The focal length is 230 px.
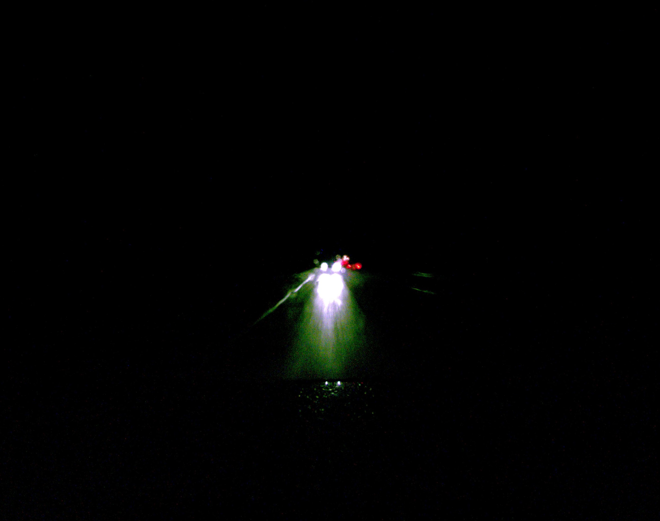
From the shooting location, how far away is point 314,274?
2586 centimetres

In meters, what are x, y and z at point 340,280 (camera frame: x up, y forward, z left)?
(-1.45, 19.32, -0.72)

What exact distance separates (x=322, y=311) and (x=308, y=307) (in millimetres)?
810

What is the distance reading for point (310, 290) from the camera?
13212 mm

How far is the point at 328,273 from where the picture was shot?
31240mm

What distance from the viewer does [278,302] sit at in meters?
8.84

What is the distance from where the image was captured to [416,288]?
13834 millimetres

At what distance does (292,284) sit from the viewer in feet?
48.3

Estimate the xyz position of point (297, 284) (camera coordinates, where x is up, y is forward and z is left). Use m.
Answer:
(-1.35, 14.79, 2.16)

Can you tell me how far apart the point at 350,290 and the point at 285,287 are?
3.57 m

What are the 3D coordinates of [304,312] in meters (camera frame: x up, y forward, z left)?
(-1.62, 7.61, 0.87)

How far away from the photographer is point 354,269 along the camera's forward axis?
34693 millimetres

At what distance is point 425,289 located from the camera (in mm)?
13621

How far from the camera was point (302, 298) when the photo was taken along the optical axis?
10.4 m
